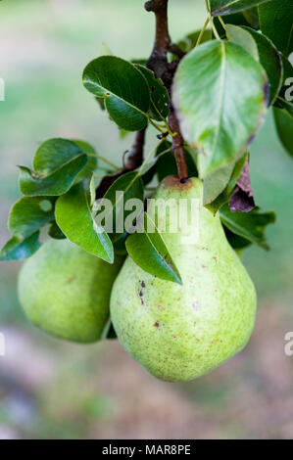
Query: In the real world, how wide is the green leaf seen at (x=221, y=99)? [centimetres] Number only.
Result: 3.9
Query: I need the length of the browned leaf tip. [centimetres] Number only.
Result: 2.8
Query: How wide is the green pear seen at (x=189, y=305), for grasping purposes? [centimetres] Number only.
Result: 7.9
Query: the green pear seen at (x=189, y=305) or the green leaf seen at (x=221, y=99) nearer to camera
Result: green leaf
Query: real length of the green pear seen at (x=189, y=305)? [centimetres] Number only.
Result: 11.1
